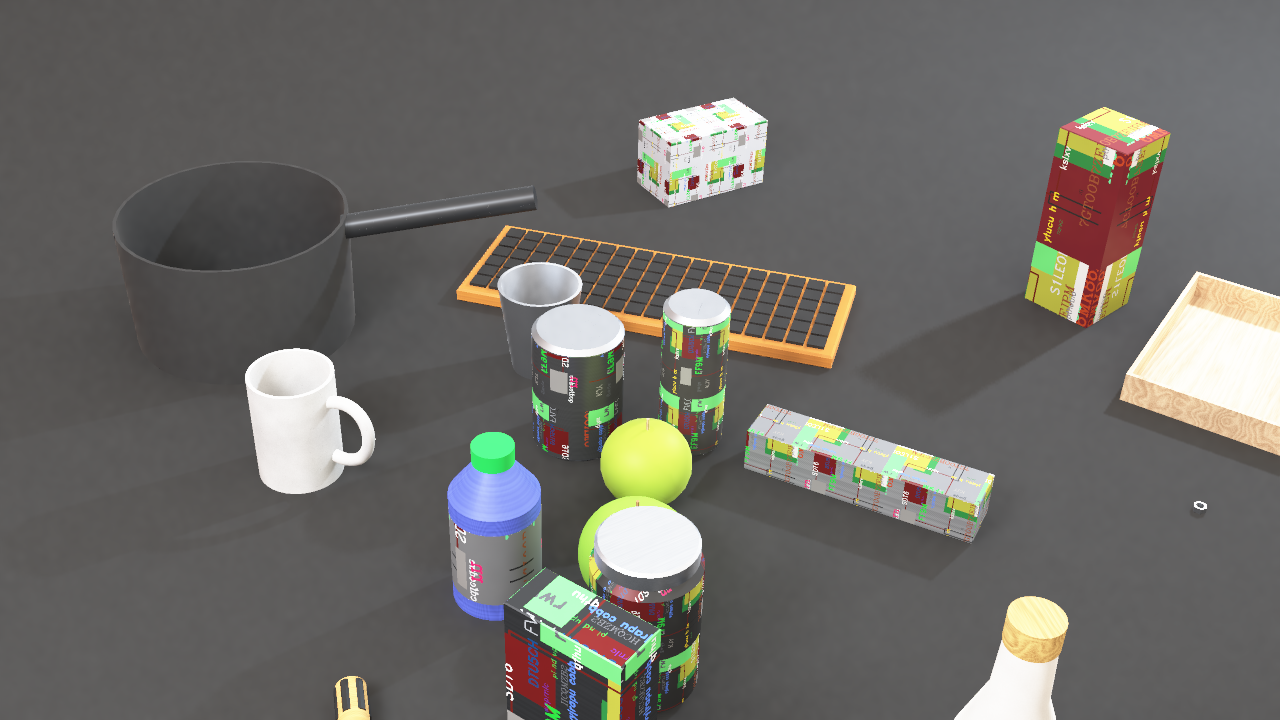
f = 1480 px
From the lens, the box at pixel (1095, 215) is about 1.334 m away.
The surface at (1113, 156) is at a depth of 1.297 m.
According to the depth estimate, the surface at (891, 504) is 1.150 m from the camera.
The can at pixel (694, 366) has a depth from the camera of 1.158 m.
